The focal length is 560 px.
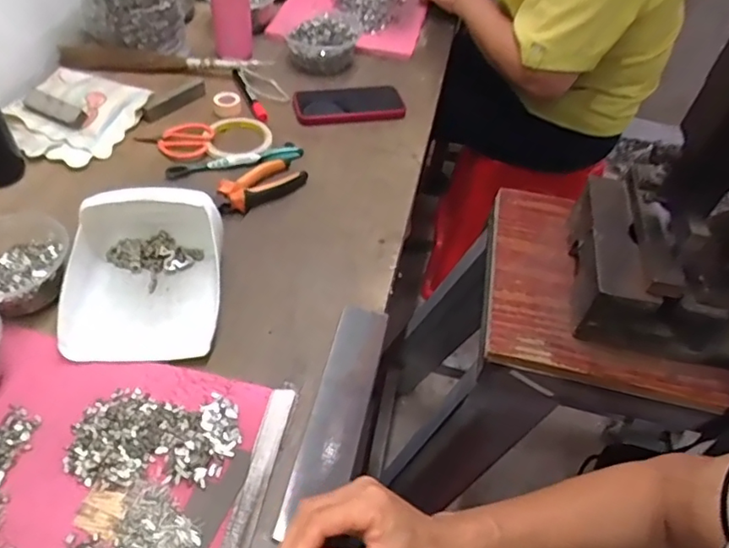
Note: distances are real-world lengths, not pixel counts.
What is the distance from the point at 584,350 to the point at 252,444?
38.4 cm

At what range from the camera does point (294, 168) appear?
2.496 feet

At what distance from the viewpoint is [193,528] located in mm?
427

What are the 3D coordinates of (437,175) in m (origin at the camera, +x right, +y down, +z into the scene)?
(0.231, -0.316, 1.822)

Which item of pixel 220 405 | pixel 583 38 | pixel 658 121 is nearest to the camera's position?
pixel 220 405

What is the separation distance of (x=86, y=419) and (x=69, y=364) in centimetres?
6.6

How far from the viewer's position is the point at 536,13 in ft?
3.162

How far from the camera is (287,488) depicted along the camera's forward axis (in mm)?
465

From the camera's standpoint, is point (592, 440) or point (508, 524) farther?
point (592, 440)

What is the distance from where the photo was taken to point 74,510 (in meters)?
0.427

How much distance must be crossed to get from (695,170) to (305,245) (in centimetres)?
40.7

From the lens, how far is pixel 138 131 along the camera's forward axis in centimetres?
78.6

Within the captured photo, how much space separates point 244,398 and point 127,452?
0.357ft

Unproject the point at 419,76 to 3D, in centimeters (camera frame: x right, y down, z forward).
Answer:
(9.1, -33.3, 95.7)

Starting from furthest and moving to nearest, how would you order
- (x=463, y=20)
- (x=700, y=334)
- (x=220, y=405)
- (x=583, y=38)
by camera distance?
(x=463, y=20), (x=583, y=38), (x=700, y=334), (x=220, y=405)

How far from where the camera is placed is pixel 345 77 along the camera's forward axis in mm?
942

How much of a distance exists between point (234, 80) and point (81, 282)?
0.462 m

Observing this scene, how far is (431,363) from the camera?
1.172 meters

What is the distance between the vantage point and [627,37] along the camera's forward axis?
993mm

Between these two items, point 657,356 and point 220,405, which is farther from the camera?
point 657,356

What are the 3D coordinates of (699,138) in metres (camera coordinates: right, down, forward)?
(0.316, -0.128, 0.552)

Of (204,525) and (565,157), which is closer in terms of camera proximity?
(204,525)

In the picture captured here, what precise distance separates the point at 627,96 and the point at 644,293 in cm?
65.9
